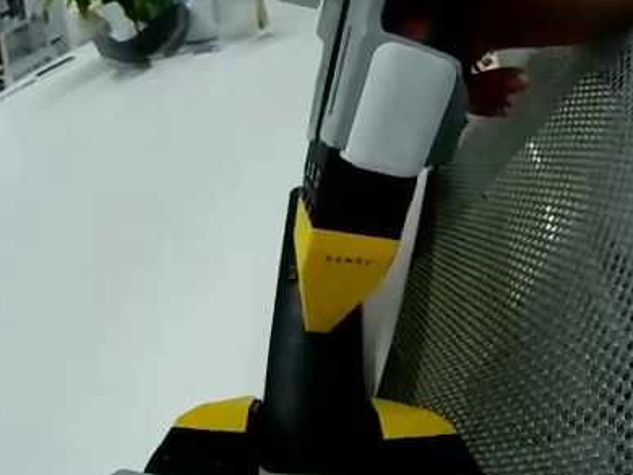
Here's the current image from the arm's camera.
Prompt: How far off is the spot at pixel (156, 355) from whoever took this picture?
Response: Roughly 13.9 cm

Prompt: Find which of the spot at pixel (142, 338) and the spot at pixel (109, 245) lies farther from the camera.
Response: The spot at pixel (109, 245)

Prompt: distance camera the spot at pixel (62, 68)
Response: Roughly 59.0 cm

